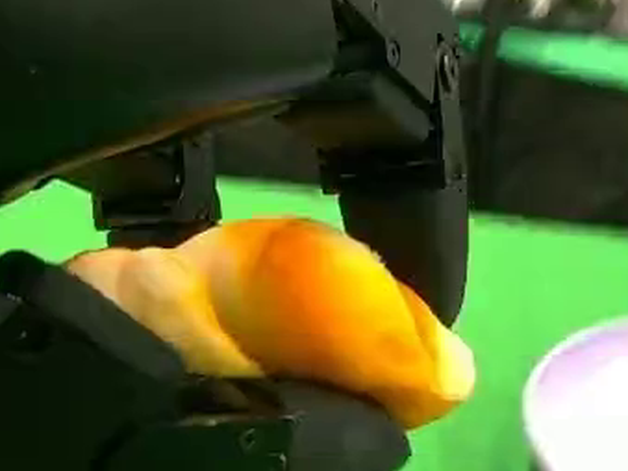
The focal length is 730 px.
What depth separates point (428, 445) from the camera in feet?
0.76

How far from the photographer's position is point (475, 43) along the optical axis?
883mm

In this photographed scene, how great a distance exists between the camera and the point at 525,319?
0.34 metres

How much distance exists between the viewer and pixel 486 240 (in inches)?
17.60

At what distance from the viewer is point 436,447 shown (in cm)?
23.0

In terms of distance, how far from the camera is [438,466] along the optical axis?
0.22 meters

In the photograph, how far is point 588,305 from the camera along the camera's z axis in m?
0.35
